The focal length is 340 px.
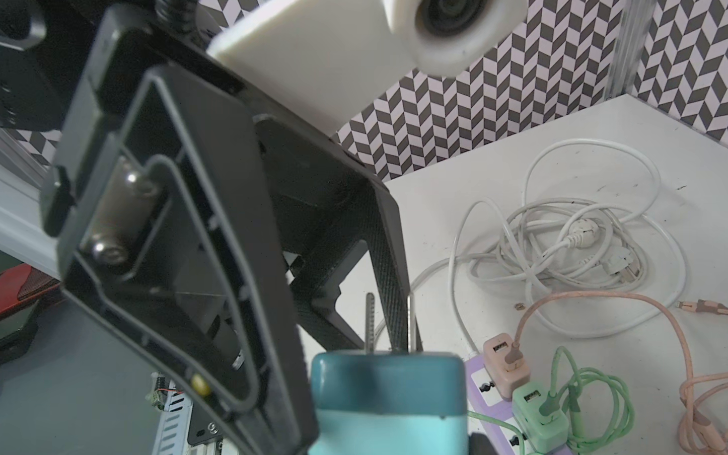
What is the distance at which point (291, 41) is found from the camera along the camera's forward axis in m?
0.101

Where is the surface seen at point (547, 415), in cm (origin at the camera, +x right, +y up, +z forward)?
(13.7, -13.2, 23.5)

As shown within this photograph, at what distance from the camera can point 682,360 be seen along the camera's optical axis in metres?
0.303

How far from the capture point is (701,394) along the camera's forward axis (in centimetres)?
27.9

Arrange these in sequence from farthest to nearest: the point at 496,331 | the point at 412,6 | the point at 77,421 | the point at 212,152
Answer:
the point at 77,421 > the point at 496,331 > the point at 412,6 > the point at 212,152

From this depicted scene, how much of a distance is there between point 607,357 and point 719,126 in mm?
428

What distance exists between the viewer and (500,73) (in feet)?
2.073

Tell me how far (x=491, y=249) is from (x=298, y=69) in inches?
16.29

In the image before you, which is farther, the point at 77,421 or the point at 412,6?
the point at 77,421

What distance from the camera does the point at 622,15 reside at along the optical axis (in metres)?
0.610

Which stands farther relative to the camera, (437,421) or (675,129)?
(675,129)

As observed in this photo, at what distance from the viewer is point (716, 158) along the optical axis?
48.2 cm

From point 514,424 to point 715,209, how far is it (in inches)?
15.47

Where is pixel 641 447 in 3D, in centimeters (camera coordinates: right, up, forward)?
(23.7, -17.6, 26.2)

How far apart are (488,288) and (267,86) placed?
0.382 metres

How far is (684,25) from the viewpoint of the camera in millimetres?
540

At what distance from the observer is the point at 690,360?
298 mm

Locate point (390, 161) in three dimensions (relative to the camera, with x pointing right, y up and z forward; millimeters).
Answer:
(57, 118, 693)

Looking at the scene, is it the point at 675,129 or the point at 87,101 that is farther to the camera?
the point at 675,129

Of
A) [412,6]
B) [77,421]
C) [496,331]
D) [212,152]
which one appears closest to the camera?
[212,152]

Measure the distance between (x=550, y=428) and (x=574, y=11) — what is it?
0.630 meters

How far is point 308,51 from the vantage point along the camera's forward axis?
0.103 meters
